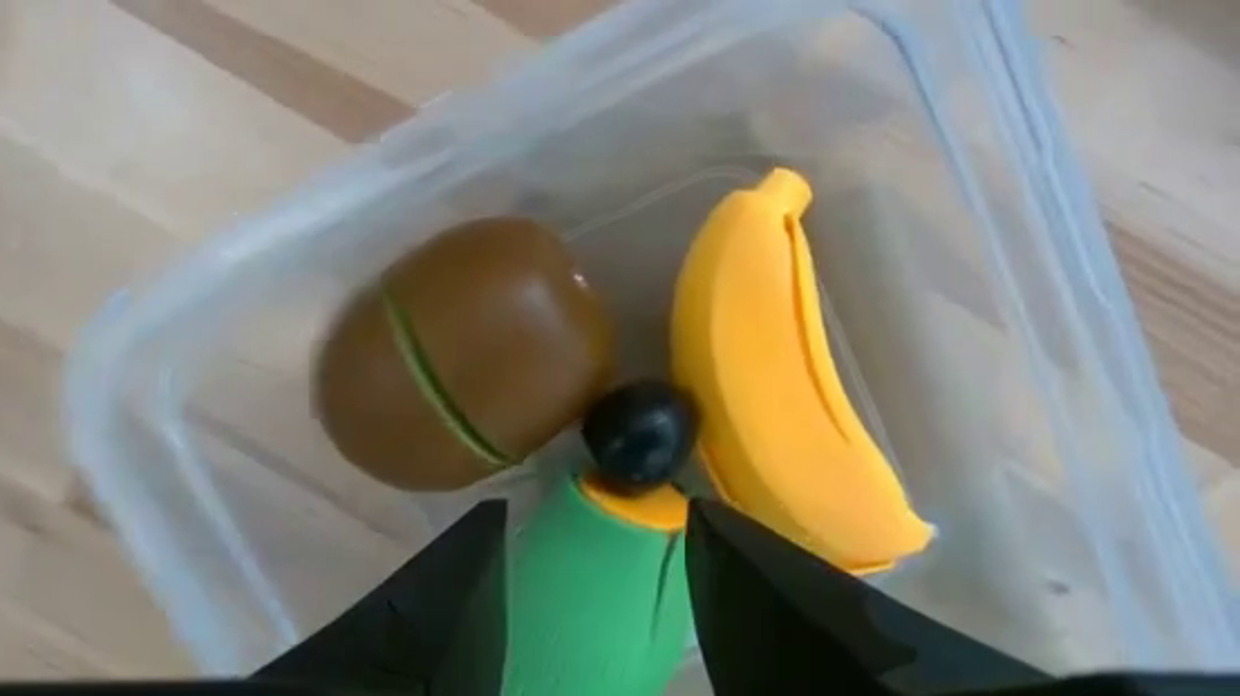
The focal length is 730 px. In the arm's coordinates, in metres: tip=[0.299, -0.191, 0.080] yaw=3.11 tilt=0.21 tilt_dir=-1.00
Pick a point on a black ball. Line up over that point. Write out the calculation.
Black ball: at (641, 421)
Spot straight below the gripper: (612, 452)
Gap right in the picture ≈ 0.006 m
Gap up in the picture ≈ 0.006 m
Picture right, in the arm's axes = (cos(yaw), sin(yaw)) = (cos(3.11), sin(3.11)) = (-1.000, 0.032)
Picture up, in the arm's axes = (-sin(yaw), cos(yaw)) = (-0.032, -1.000)
Move = gap right × picture right + gap up × picture up = 0.006 × (-1.000, 0.032) + 0.006 × (-0.032, -1.000) = (-0.006, -0.006) m
Target = tip + move = (0.299, -0.191) + (-0.006, -0.006) = (0.293, -0.197) m
Distance to move = √((-0.006)² + (-0.006)²) = 0.008 m
Lined up before moving (within 0.02 m)? 0.008 < 0.02, so yes
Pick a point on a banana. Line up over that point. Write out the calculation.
Banana: at (795, 462)
Spot straight below the gripper: (612, 452)
Gap right in the picture ≈ 0.039 m
Gap up in the picture ≈ -0.003 m
Picture right, in the arm's axes = (cos(yaw), sin(yaw)) = (cos(3.11), sin(3.11)) = (-1.000, 0.032)
Picture up, in the arm's axes = (-sin(yaw), cos(yaw)) = (-0.032, -1.000)
Move = gap right × picture right + gap up × picture up = 0.039 × (-1.000, 0.032) + (-0.003) × (-0.032, -1.000) = (-0.039, 0.004) m
Target = tip + move = (0.299, -0.191) + (-0.039, 0.004) = (0.260, -0.187) m
Distance to move = √((-0.039)² + 0.004²) = 0.039 m
Lined up before moving (within 0.02 m)? 0.039 ≥ 0.02, so no
